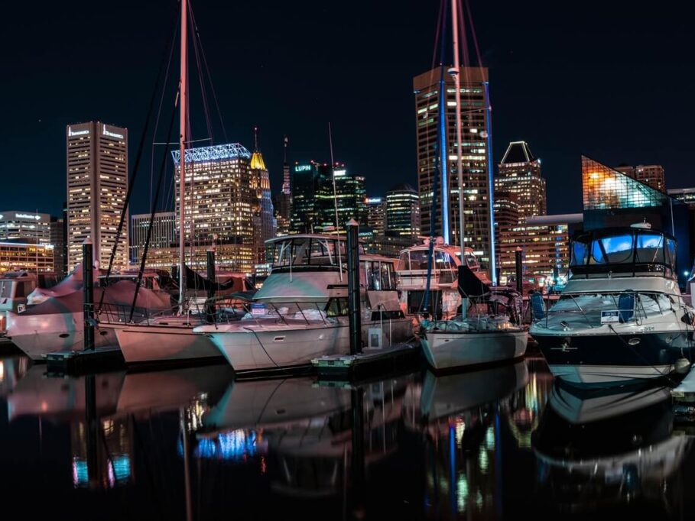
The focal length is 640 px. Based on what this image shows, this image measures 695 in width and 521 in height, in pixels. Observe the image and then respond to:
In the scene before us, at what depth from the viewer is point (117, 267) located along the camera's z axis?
144 ft

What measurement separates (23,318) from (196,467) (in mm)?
18075

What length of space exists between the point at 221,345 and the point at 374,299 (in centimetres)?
703

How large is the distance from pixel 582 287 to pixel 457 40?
539 inches

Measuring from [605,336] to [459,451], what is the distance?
19.1 feet

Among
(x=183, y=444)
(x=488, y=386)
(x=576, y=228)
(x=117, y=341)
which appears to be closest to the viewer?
(x=183, y=444)

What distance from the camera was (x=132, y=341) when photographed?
2354cm

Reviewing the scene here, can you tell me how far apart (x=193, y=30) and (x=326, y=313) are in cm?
1685

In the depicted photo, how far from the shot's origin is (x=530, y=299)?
28.0 meters

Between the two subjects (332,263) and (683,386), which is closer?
(683,386)

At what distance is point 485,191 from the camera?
65.8 meters

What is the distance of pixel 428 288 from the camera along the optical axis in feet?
73.0

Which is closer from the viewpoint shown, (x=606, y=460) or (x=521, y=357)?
(x=606, y=460)

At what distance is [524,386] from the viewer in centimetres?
1917

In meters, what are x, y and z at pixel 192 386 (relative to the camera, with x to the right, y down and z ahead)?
(-4.87, 3.95, 20.02)

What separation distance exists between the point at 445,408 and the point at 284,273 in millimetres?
10351

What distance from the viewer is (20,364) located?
27514mm

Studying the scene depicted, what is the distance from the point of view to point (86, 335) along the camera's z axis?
1011 inches

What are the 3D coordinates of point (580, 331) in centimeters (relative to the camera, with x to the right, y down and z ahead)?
(570, 173, 1567)

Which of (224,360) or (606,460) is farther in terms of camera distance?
(224,360)

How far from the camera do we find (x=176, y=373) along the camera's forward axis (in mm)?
22977

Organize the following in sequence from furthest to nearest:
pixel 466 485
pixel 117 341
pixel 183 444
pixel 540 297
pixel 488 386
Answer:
1. pixel 117 341
2. pixel 540 297
3. pixel 488 386
4. pixel 183 444
5. pixel 466 485

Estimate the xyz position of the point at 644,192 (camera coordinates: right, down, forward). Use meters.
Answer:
(23.42, -5.32, 50.56)
